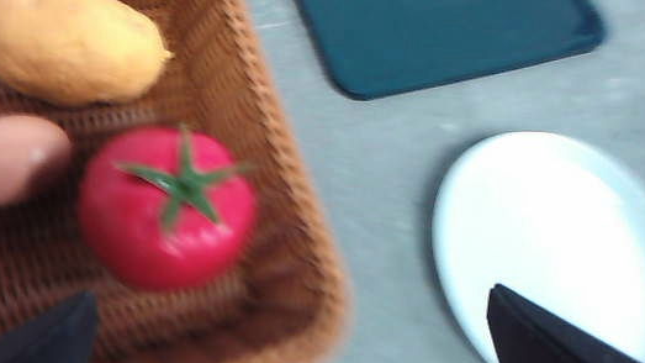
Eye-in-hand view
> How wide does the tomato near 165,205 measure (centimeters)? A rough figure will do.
8 cm
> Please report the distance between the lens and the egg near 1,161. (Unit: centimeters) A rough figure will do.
27 cm
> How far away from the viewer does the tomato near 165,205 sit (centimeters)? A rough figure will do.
25 cm
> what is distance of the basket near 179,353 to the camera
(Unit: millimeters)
273 mm
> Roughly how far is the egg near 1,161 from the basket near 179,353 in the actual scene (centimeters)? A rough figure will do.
13 cm
